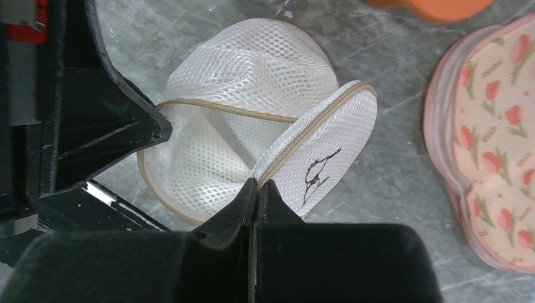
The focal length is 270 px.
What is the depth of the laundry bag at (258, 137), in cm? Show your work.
True size: about 14.5 cm
Edge pixels: (175, 70), (327, 192)
Size in the image = sqrt((327 - 175)^2 + (192 - 70)^2) = 195 px
Distance from the camera = focal length * true size / size in the image = 270 * 14.5 / 195 = 20.1 cm
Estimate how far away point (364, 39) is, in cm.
29.2
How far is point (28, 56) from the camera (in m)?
0.076
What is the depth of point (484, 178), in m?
0.318
